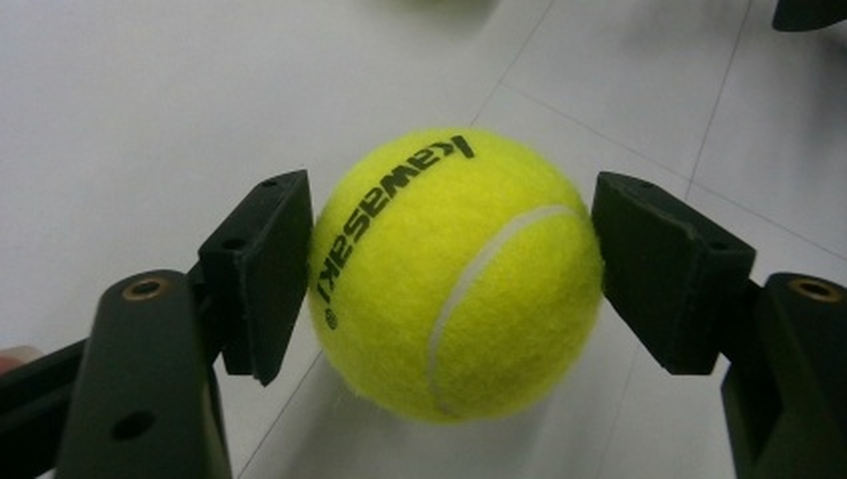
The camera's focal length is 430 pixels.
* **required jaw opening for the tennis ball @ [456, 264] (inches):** 2.1
